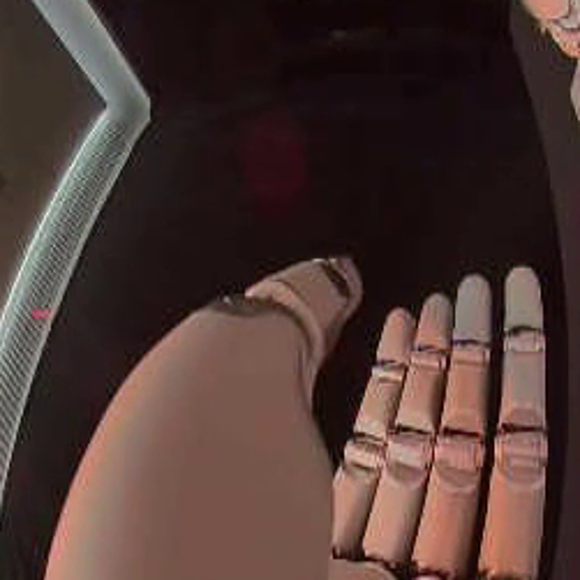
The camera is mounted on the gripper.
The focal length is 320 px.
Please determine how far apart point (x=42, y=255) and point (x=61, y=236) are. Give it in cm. about 9.8 centimeters
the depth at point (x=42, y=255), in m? about 1.021 meters
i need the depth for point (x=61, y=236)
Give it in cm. about 108.6 centimeters
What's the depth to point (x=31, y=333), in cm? about 95.1 centimeters
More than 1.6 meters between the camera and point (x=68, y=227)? nope
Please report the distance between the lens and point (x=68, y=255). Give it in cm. about 109.9 centimeters
